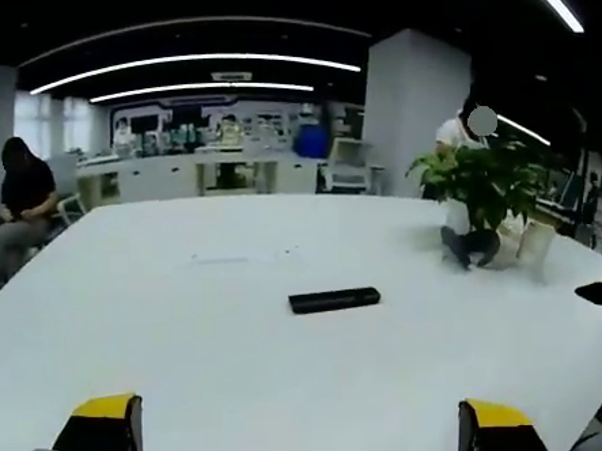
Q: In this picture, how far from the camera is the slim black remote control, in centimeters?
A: 42.4 cm
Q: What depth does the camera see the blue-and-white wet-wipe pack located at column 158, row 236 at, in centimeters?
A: Blue-and-white wet-wipe pack not found
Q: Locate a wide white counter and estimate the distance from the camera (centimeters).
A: column 262, row 410, 24.1 cm
